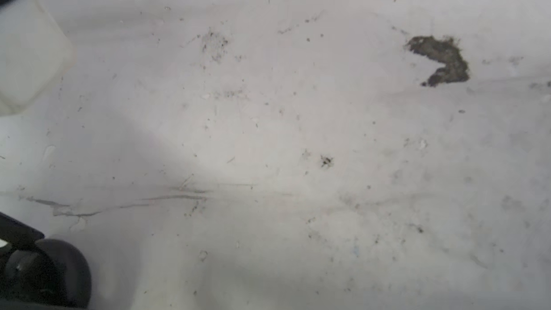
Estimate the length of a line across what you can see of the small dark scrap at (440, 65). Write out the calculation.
Real size ≈ 2.6 cm
Edge pixels: (428, 36), (448, 83)
Size in the image = √((448 − 428)² + (83 − 36)²) = 51 px
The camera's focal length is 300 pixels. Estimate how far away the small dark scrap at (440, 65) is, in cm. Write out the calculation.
Distance = focal length × real size ÷ size in the image = 300 × 2.6 ÷ 51 = 15.3 cm
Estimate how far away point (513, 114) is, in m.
0.132
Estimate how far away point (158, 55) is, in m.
0.193
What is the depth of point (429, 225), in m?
0.126
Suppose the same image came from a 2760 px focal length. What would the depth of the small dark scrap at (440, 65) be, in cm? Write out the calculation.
Distance = focal length × real size ÷ size in the image = 2760 × 2.6 ÷ 51 = 140.7 cm
